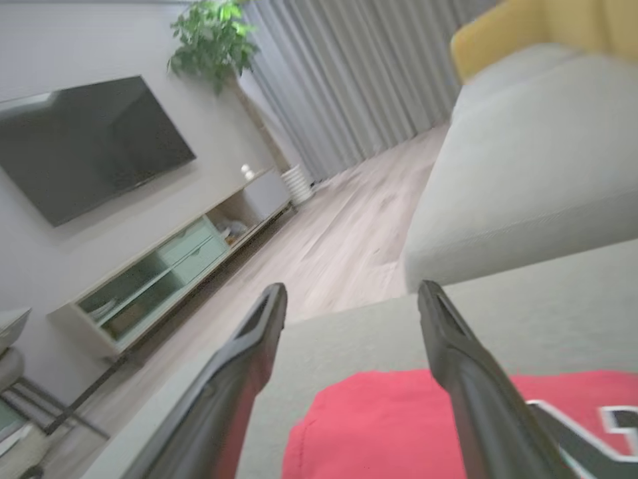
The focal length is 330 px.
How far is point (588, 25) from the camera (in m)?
1.24
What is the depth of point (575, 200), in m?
0.44
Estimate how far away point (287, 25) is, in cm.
331.7
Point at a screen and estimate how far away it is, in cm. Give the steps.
Location: (80, 143)
Edges: (55, 90), (108, 201)
Span in pixels = √((108 - 55)² + (201 - 90)²) = 123 px
True span ≈ 76.2 cm
Distance from the camera = focal length · true span / span in pixels = 330 · 76.2 / 123 = 204.4 cm
